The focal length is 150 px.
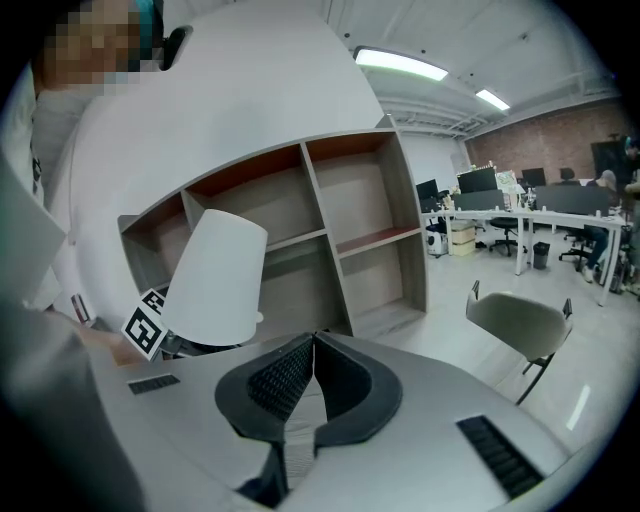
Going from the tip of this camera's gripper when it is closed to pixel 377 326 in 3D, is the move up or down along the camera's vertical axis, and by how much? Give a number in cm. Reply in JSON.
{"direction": "down", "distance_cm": 17.7}

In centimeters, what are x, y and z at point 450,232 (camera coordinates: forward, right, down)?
(205.4, 219.0, -38.1)

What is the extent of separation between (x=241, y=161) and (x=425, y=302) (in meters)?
0.642

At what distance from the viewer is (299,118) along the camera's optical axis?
39.0 centimetres

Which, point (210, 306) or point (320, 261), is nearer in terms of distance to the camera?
point (210, 306)

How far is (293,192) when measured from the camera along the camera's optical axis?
1.442ft

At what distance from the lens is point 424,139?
9.111 ft

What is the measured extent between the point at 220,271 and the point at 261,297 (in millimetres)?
344

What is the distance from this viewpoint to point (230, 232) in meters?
0.185

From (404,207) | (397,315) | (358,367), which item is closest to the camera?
(358,367)

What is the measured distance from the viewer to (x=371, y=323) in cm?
46.7

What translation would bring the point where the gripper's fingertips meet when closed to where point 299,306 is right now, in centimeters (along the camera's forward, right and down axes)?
(39.9, -6.2, 12.4)

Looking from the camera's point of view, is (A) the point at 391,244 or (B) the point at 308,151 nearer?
(B) the point at 308,151

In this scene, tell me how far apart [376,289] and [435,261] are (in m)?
2.207

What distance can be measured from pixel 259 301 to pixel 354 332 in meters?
0.324

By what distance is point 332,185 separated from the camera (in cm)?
44.7

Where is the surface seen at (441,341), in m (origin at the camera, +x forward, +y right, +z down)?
(0.300, 0.319, 0.225)

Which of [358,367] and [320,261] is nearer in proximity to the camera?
[358,367]

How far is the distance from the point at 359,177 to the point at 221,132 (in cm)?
48.7

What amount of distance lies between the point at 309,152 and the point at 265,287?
0.428m

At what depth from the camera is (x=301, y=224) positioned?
46.0 cm

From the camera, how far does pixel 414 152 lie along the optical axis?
2840 millimetres

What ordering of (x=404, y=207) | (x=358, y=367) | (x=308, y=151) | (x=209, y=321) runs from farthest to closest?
(x=404, y=207) → (x=308, y=151) → (x=209, y=321) → (x=358, y=367)

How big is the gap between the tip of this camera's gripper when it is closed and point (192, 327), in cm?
15.9

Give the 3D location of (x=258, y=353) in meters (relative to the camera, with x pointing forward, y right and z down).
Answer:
(0.071, -0.033, 0.054)

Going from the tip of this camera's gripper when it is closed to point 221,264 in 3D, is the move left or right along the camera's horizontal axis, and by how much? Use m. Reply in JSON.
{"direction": "left", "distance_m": 0.118}

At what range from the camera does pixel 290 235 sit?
0.462 meters
